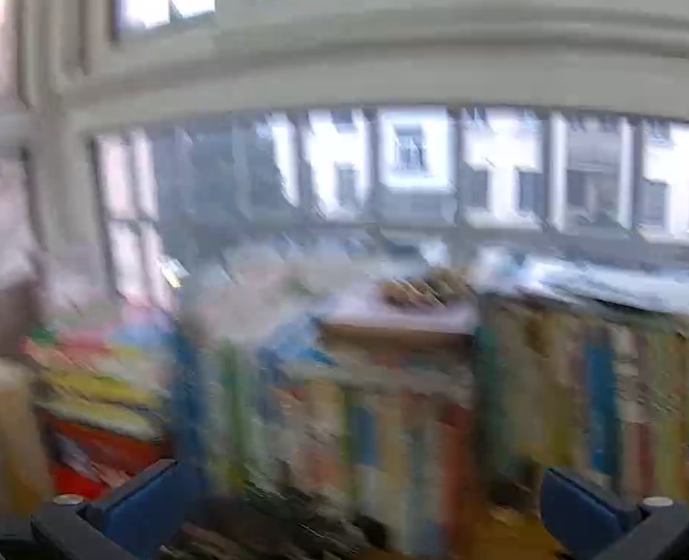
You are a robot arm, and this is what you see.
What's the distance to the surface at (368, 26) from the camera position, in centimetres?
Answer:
59.8
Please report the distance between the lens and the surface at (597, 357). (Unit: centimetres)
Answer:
49.3
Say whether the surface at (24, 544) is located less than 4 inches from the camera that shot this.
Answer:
Yes
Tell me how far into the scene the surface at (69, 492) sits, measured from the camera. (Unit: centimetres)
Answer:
69.2
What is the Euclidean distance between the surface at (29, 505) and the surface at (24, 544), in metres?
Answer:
0.748
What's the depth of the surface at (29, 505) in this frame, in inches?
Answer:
25.4
